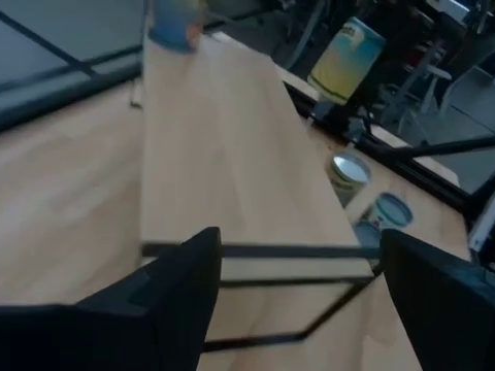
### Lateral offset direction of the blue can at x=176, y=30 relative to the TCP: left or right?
Left

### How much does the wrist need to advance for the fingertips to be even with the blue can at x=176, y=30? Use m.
0.353m

